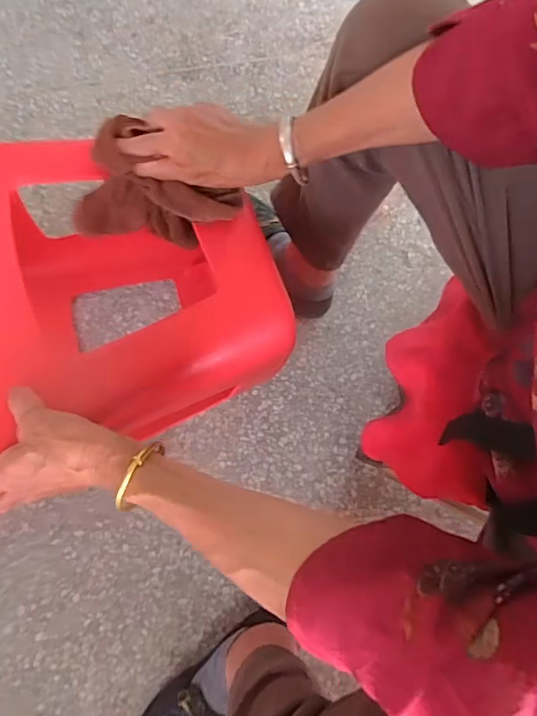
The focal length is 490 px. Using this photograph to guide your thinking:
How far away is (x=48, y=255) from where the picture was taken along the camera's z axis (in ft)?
2.26

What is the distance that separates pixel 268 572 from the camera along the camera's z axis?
298mm

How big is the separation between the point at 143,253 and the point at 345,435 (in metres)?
0.42

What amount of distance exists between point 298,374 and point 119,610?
410 mm

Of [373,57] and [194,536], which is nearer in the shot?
[194,536]

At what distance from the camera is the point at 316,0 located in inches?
35.58

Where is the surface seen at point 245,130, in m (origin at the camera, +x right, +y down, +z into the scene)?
(-0.022, -0.200, 0.409)

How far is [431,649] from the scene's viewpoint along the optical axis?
0.819 feet

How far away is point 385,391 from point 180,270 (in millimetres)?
371

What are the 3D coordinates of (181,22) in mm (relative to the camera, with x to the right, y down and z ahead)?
(-169, -645, 869)

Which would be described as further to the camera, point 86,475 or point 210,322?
point 210,322

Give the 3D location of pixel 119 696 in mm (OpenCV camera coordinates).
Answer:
(-200, 433, 677)

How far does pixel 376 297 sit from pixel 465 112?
499mm

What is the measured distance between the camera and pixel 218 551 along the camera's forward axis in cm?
30.8

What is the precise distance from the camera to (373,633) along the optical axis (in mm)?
262

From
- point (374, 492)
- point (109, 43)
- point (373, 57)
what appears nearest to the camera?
point (373, 57)

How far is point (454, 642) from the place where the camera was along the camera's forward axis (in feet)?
0.80

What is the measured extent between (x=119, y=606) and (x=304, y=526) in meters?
0.50

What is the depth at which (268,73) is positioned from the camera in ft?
2.84

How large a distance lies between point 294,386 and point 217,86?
0.56 m

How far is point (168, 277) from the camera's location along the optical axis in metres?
0.77

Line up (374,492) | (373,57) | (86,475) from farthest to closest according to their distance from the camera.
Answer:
1. (374,492)
2. (373,57)
3. (86,475)

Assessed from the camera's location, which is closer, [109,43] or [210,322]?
[210,322]
